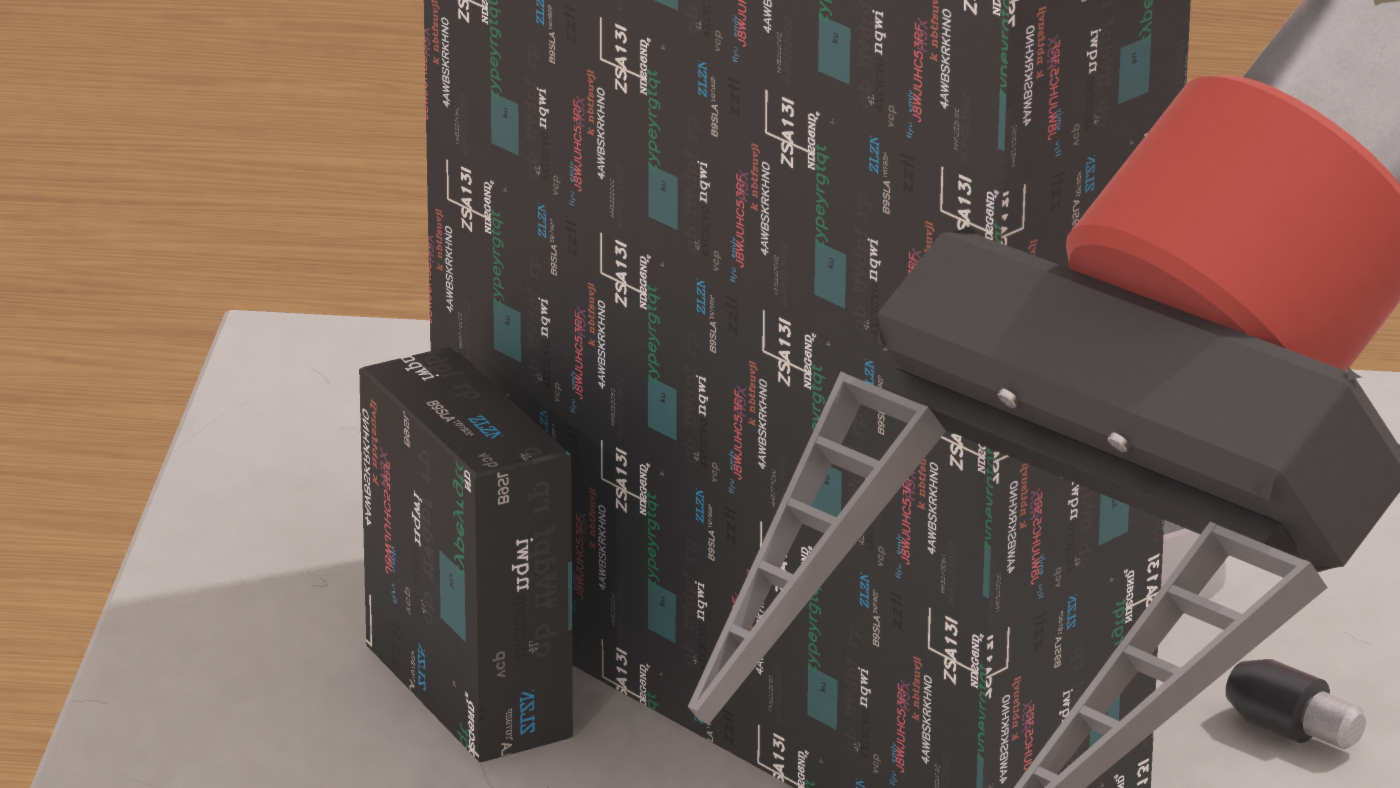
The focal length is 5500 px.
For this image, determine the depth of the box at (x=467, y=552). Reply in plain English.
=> Roughly 1.36 m.
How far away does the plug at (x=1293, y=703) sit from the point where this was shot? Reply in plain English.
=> Approximately 1.38 m.
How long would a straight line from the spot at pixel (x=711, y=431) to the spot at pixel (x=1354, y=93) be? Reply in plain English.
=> I get 0.23 m.
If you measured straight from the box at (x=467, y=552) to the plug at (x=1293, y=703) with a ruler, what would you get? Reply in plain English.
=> They're about 0.21 m apart.
